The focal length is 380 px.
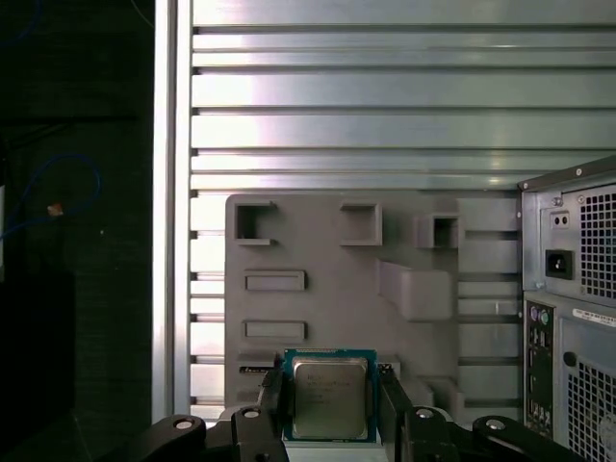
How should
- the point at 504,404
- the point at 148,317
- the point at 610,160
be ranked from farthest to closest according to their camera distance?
the point at 148,317
the point at 504,404
the point at 610,160

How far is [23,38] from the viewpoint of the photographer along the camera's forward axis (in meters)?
1.264

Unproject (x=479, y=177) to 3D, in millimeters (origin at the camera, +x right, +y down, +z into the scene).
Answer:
(165, -58, 362)

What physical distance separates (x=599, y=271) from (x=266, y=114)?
1.003 feet

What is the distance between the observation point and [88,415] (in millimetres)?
1219

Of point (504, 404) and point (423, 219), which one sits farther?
point (504, 404)

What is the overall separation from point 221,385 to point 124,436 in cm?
110.9

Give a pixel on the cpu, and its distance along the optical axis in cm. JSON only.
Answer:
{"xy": [329, 405], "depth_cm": 14.9}

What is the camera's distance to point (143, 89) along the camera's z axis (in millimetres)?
1242

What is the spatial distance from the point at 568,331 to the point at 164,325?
0.347m

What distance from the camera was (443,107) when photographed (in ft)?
1.190

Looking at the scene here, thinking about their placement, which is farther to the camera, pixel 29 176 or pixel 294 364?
pixel 29 176

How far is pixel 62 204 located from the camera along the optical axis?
48.90 inches

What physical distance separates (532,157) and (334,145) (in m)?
0.189

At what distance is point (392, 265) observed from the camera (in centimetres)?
29.1

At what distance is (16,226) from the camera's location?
4.043 ft

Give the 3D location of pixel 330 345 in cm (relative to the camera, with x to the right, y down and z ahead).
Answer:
(2.3, 10.0, 35.6)

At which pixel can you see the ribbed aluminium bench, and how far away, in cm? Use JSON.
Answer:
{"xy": [385, 96], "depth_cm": 36.4}

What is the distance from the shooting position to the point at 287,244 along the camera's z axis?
1.175 ft

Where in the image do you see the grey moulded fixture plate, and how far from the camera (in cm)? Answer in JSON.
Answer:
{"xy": [327, 250], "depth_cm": 35.7}
